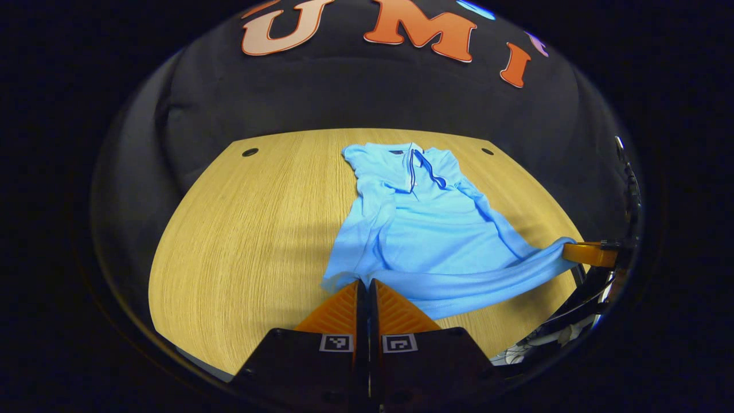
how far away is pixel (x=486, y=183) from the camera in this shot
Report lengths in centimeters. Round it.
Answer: Approximately 40 centimeters
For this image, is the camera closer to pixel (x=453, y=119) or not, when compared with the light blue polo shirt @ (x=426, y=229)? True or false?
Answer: False
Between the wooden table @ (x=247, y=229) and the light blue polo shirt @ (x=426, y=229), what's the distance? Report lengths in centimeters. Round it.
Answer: Approximately 30 centimeters
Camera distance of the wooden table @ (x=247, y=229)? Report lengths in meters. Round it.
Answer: Approximately 0.26 meters
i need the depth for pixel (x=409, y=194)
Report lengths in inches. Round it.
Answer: Approximately 13 inches
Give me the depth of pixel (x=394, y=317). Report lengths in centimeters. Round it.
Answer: Approximately 9 centimeters
